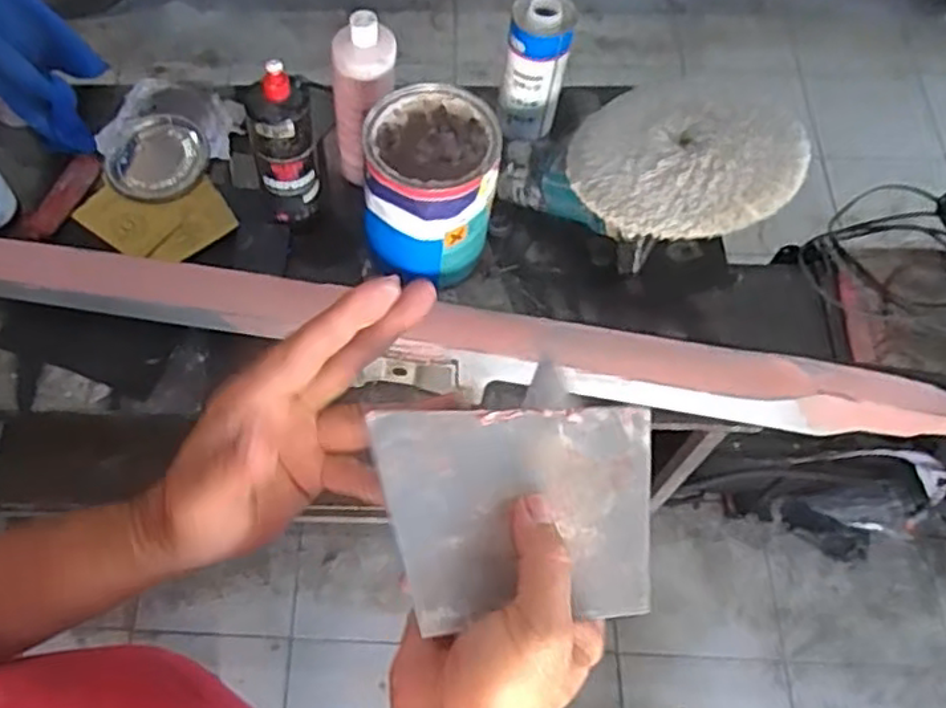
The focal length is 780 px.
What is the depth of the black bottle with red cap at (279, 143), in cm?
97.8
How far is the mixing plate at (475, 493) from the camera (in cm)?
36.1
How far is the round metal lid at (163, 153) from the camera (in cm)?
115.9
